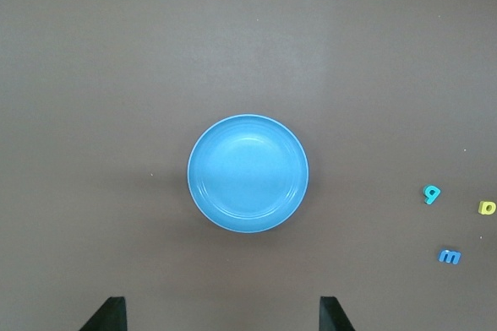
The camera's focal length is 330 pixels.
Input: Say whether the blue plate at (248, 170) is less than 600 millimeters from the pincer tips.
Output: yes
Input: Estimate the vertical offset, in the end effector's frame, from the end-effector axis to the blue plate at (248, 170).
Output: up: 45 millimeters
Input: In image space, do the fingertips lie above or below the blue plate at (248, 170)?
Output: below
